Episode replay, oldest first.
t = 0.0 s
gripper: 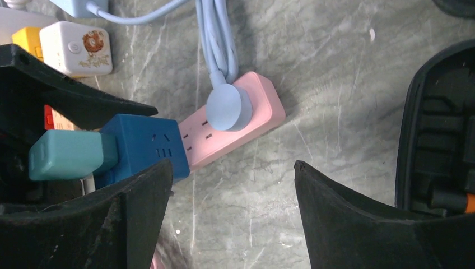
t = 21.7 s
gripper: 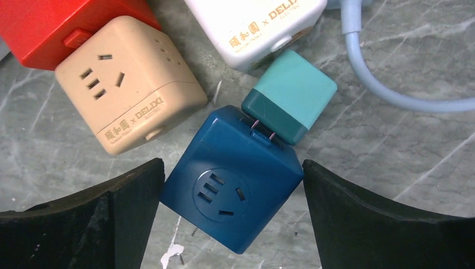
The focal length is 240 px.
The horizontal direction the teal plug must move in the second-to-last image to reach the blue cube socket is right.
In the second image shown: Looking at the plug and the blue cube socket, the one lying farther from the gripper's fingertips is the plug.
